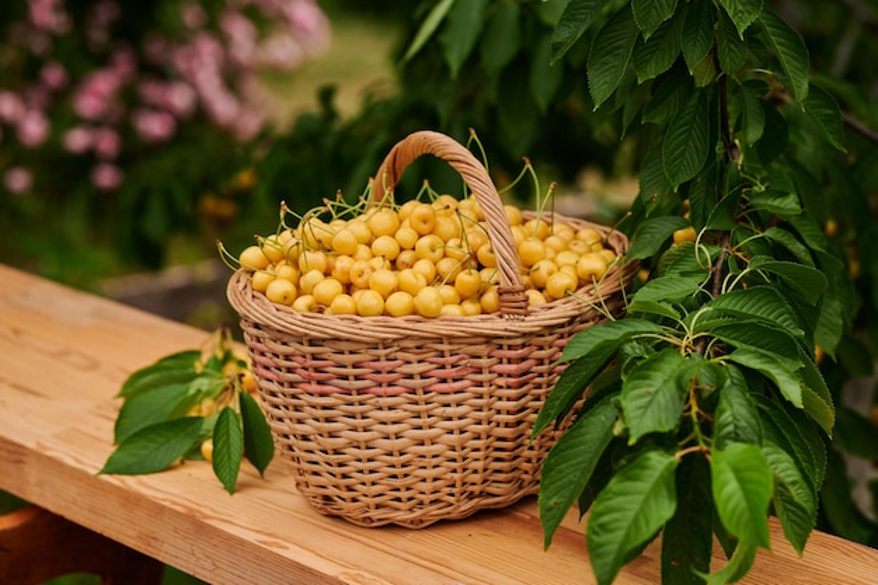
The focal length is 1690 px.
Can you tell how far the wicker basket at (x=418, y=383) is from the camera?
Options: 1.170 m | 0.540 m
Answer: 1.170 m
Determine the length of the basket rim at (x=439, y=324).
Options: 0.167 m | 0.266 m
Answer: 0.266 m
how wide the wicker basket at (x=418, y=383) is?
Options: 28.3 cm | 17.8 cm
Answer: 28.3 cm
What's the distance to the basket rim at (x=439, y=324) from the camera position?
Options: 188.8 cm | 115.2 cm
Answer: 115.2 cm
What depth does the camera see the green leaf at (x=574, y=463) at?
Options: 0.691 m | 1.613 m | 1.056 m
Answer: 1.056 m
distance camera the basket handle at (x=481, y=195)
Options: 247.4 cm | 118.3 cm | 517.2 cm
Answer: 118.3 cm
